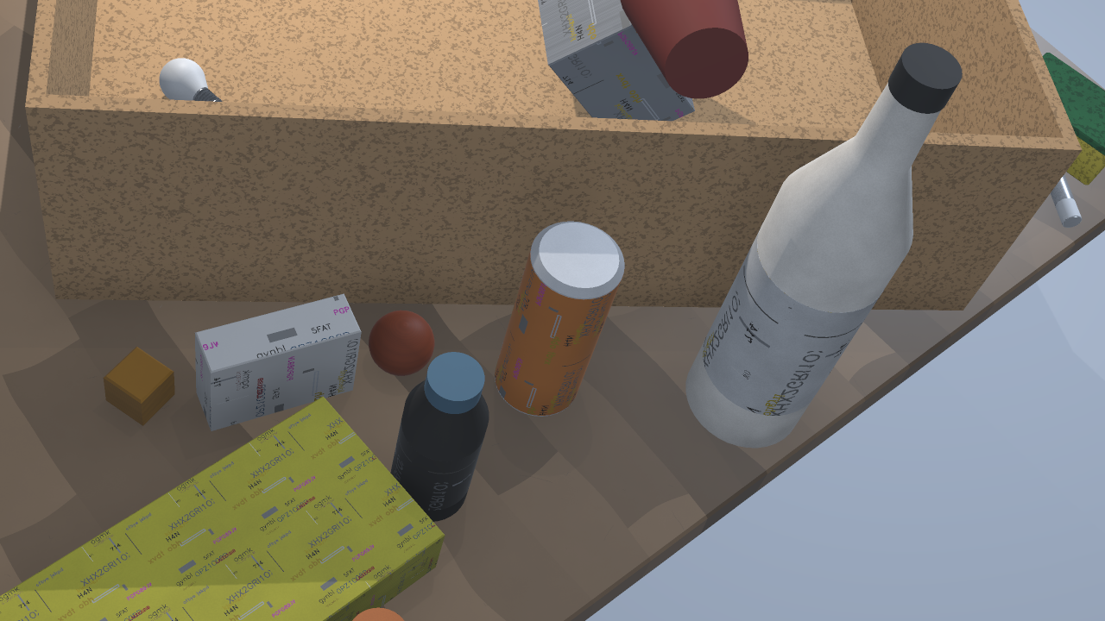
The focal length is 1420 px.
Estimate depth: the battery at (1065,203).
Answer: 1.051 m
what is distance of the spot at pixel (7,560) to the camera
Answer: 0.759 m
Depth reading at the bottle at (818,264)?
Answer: 0.742 m
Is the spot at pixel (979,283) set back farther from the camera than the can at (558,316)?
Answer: yes
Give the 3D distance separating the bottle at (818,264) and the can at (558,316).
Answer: 0.145 m
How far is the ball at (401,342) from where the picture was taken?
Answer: 0.841 m
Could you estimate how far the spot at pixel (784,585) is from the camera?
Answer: 1.858 m
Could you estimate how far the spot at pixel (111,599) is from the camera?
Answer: 0.713 m
